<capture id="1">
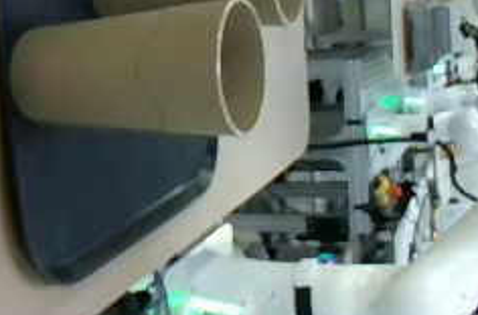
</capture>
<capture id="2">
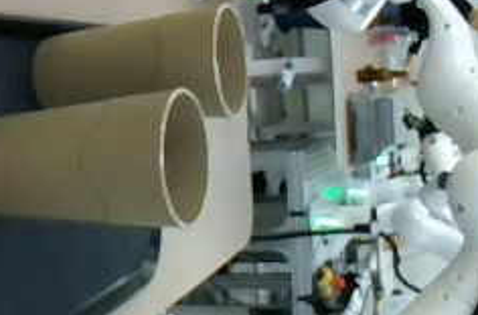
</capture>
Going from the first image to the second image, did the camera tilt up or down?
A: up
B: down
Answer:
A
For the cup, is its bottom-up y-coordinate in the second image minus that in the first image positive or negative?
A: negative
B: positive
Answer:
A
